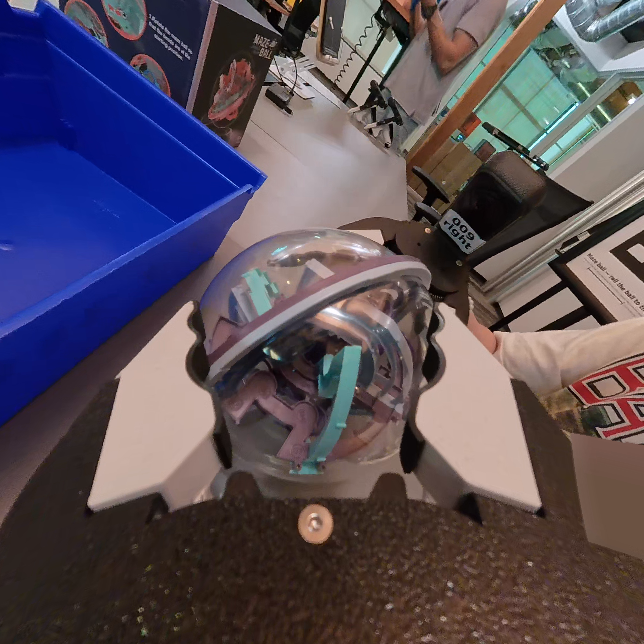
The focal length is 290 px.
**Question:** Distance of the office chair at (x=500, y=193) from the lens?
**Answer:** 19 cm.

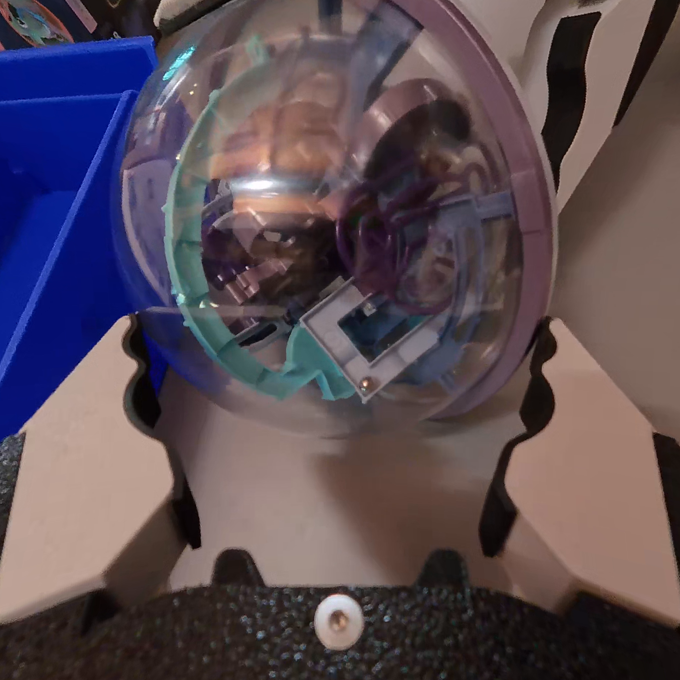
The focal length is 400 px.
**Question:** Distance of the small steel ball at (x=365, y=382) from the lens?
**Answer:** 11 cm.

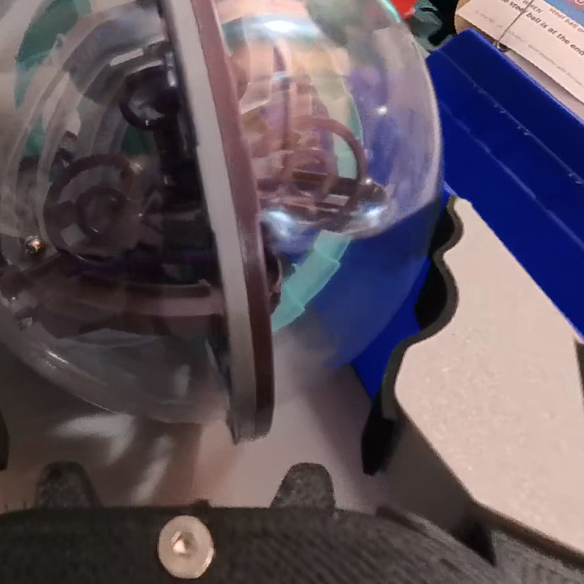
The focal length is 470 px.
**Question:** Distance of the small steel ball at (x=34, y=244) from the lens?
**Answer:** 9 cm.

